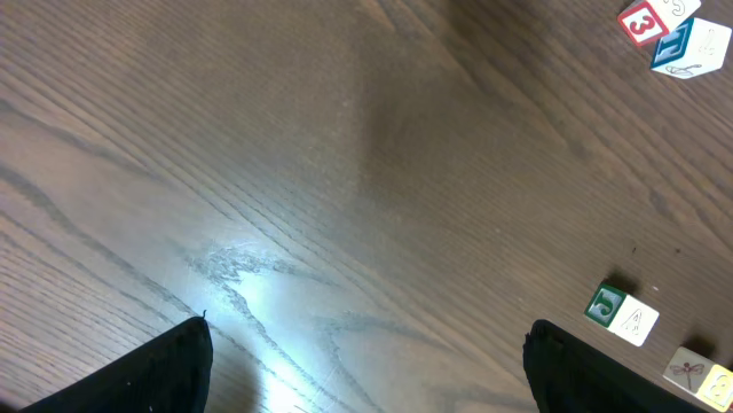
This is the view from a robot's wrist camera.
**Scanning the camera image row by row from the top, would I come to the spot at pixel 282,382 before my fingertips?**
no

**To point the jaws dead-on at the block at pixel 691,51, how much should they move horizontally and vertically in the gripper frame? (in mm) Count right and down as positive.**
(226, -57)

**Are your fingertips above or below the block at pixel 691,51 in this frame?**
below

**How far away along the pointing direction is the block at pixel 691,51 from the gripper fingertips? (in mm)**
210

